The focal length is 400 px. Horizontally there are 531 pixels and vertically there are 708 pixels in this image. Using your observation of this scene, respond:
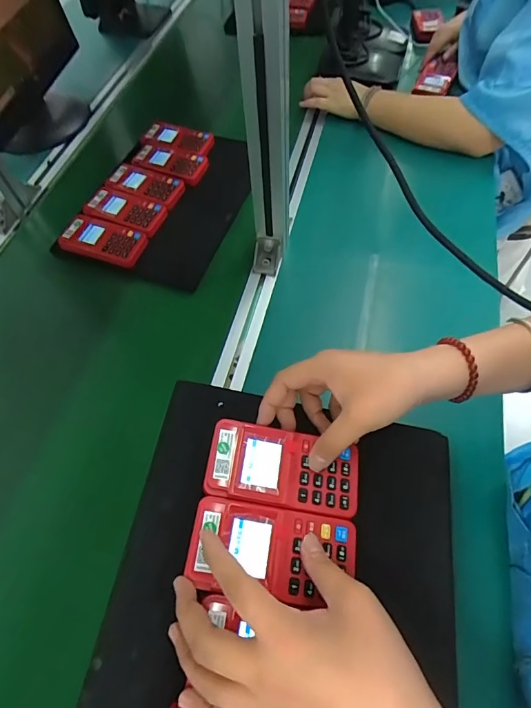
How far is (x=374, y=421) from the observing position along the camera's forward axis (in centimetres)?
30.1

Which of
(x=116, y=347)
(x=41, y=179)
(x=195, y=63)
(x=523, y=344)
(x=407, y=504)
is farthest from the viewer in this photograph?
(x=195, y=63)

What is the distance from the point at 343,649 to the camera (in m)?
0.214

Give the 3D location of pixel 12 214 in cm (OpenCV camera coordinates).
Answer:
(-40.5, -22.3, 64.3)

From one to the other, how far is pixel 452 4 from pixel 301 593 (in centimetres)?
126.8

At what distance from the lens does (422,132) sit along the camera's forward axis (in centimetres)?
72.2

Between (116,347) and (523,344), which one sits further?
(116,347)

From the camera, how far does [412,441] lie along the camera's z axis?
1.228 ft

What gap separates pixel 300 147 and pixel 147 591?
793 mm

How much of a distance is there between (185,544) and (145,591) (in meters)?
0.040

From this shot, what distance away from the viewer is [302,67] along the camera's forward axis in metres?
0.970

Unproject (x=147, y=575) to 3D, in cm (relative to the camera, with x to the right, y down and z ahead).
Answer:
(-8.6, 16.2, 29.5)

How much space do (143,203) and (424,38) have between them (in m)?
0.746

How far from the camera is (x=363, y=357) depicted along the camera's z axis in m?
0.313

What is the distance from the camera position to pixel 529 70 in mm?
563

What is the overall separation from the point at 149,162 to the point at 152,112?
457 mm

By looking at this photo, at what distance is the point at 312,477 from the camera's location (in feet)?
1.060

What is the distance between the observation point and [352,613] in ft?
0.759

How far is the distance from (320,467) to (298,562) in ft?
0.233

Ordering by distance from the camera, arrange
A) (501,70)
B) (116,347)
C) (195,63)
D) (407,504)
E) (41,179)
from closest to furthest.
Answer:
(407,504), (501,70), (41,179), (116,347), (195,63)

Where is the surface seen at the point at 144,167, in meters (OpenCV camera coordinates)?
(-0.203, -0.312, 0.673)

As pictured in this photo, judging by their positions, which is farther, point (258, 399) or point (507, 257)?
point (507, 257)

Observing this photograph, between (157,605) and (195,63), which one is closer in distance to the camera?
(157,605)
